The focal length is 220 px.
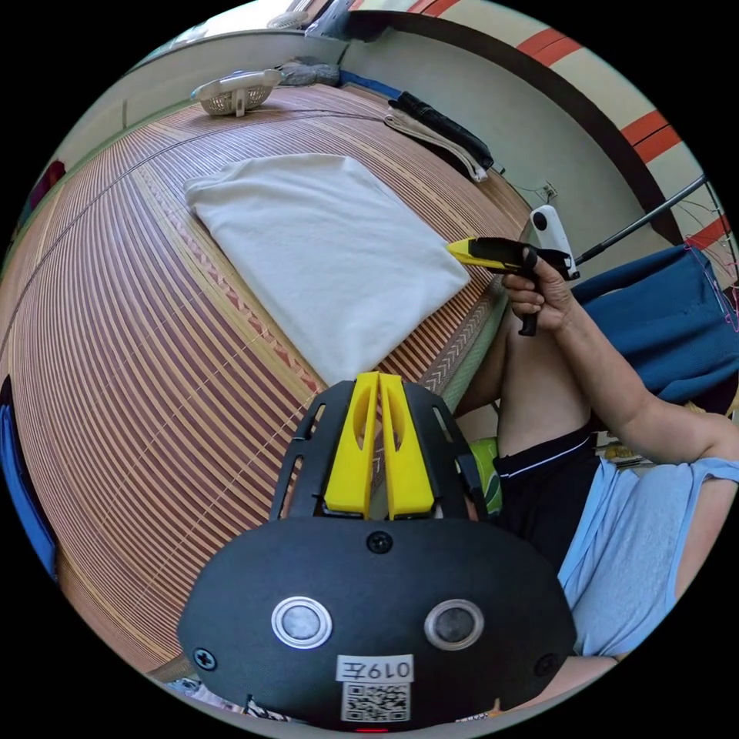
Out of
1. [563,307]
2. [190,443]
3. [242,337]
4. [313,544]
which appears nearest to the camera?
[313,544]

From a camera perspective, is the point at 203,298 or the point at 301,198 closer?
the point at 203,298

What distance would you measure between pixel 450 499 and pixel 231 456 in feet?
0.600

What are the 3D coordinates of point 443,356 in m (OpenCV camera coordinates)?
(0.094, -0.025, 0.285)

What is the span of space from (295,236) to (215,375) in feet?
0.573

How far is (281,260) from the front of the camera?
0.200 m

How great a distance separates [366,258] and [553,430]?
0.468 metres

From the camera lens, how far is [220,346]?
0.567 ft

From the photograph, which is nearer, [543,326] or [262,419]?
[262,419]

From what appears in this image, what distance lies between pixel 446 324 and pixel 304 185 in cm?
28.7

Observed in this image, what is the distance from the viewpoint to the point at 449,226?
36.7 centimetres

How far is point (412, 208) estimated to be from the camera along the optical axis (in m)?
0.336

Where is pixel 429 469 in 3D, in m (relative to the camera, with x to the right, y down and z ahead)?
(0.020, 0.034, 0.072)

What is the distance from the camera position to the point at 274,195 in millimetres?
203

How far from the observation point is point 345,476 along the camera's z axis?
0.230 feet

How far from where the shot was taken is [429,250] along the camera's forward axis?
28.1 cm

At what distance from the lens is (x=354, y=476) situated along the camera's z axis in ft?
0.229

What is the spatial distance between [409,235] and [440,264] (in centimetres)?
6.3

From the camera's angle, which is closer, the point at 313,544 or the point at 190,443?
the point at 313,544

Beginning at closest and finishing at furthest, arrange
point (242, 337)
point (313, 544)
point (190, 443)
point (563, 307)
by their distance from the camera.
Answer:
point (313, 544) → point (190, 443) → point (242, 337) → point (563, 307)

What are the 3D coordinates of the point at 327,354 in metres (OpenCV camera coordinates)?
(-0.046, -0.020, 0.209)

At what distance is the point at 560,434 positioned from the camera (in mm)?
334

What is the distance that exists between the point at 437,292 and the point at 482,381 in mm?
312
